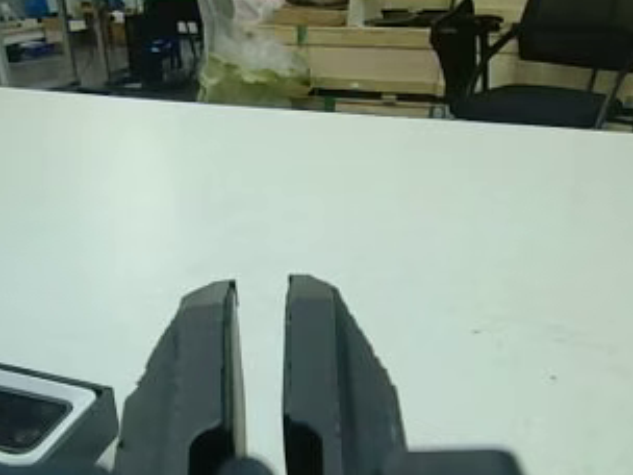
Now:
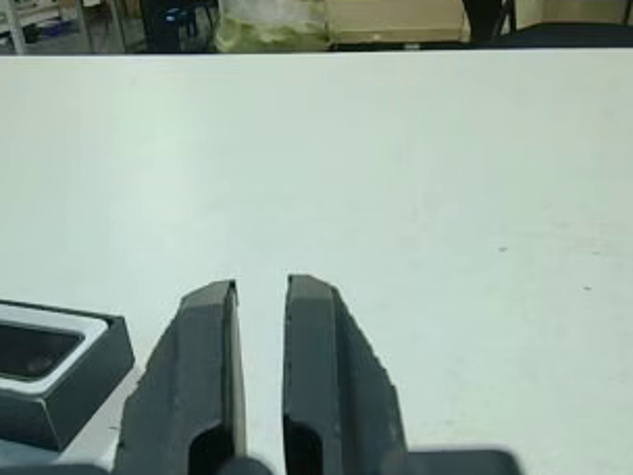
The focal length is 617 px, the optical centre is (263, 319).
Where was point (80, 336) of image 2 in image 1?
[68, 406]
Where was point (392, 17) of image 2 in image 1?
[371, 68]
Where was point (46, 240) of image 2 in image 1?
[31, 291]
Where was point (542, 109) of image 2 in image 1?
[514, 186]
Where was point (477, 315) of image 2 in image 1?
[452, 399]
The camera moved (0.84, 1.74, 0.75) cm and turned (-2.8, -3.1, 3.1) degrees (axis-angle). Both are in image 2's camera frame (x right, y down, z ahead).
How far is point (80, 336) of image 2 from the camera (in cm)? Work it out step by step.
In image 1: (68, 406)
Lens distortion: small
Corrected for the turn = (68, 406) rotated by (2.8, 3.1, -3.1) degrees = (109, 384)
Shift in y = 384 - 336 = 48 px
Pixels from centre = 384 - 319 = 65 px
Depth = (focal length · move down - pixels from centre · move ahead) / shift = (617 · 1.74 - 65 · 0.75) / 48 = (1073.58 - 48.75) / 48 = 1024.83 / 48 = 21.4 cm
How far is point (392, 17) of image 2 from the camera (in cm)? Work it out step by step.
In image 1: (371, 68)
Lens distortion: small
Corrected for the turn = (371, 68) rotated by (2.8, 3.1, -3.1) degrees = (393, 23)
Shift in y = 23 - 17 = 6 px, too small to triangulate
Depth by eye ≈ 258.8 cm
